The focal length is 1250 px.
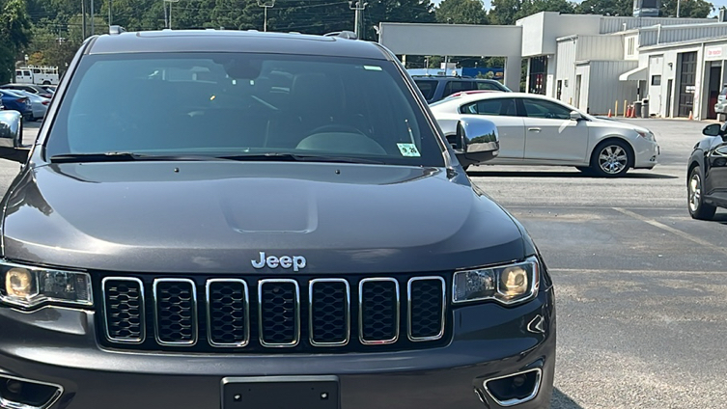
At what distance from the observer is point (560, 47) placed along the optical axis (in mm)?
79556

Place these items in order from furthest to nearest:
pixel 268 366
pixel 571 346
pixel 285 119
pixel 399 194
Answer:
pixel 571 346 → pixel 285 119 → pixel 399 194 → pixel 268 366

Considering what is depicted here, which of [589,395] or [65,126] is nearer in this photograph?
[65,126]

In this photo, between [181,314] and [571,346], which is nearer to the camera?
[181,314]

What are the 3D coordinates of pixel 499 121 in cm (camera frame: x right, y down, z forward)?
(236, -144, 2195)

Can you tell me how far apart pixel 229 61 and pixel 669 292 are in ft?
18.0

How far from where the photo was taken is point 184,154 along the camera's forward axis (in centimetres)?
475

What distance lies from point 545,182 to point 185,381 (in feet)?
58.2

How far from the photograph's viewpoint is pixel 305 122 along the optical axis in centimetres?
511

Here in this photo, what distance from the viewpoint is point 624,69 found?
72537 mm

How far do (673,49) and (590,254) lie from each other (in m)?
55.2

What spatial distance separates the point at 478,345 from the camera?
3.71 m

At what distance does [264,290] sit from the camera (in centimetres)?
359

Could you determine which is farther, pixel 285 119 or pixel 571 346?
pixel 571 346

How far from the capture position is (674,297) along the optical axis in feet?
31.5

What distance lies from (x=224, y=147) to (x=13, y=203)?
928mm

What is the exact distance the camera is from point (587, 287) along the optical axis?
997 cm

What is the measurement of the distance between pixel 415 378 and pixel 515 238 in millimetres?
714

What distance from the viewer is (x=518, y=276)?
3917 millimetres

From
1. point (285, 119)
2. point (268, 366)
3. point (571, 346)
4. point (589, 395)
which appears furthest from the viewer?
point (571, 346)

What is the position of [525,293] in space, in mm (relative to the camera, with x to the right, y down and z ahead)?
(506, 280, 3917)

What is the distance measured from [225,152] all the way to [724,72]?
2237 inches

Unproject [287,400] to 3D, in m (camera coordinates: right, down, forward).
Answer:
(-0.21, 0.55, 3.48)
